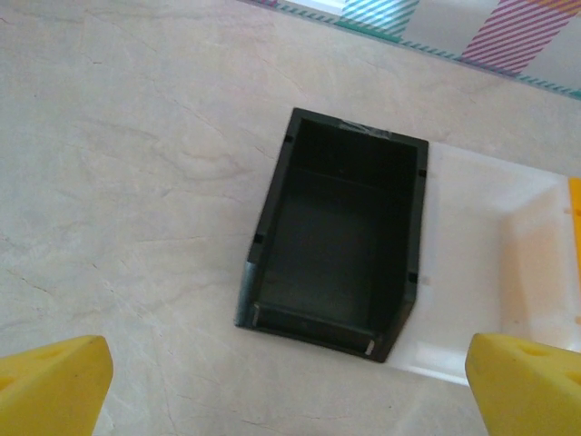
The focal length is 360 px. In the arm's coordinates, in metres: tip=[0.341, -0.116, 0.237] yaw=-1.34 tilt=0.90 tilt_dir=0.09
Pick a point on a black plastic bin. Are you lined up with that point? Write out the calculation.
Black plastic bin: at (329, 281)
Going straight down, the gripper lands at: (238, 375)
Error right in the image ≈ 0.078 m
Error up in the image ≈ 0.079 m
Image right, in the arm's axes = (cos(yaw), sin(yaw)) = (cos(-1.34), sin(-1.34)) = (0.229, -0.973)
Image up, in the arm's axes = (-sin(yaw), cos(yaw)) = (0.973, 0.229)
Move = error right × image right + error up × image up = 0.078 × (0.229, -0.973) + 0.079 × (0.973, 0.229) = (0.095, -0.058) m
New position = tip + move = (0.341, -0.116) + (0.095, -0.058) = (0.436, -0.174) m
Length of the move = √(0.095² + (-0.058)²) = 0.111 m
Lined up (within 0.02 m)? 0.111 ≥ 0.02, so no
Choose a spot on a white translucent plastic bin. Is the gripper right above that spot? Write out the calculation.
White translucent plastic bin: at (499, 272)
Going straight down, the gripper lands at: (238, 375)
Error right in the image ≈ 0.256 m
Error up in the image ≈ 0.094 m
Image right, in the arm's axes = (cos(yaw), sin(yaw)) = (cos(-1.34), sin(-1.34)) = (0.229, -0.973)
Image up, in the arm's axes = (-sin(yaw), cos(yaw)) = (0.973, 0.229)
Move = error right × image right + error up × image up = 0.256 × (0.229, -0.973) + 0.094 × (0.973, 0.229) = (0.150, -0.228) m
New position = tip + move = (0.341, -0.116) + (0.150, -0.228) = (0.491, -0.344) m
Length of the move = √(0.150² + (-0.228)²) = 0.273 m
Lined up (within 0.02 m)? 0.273 ≥ 0.02, so no
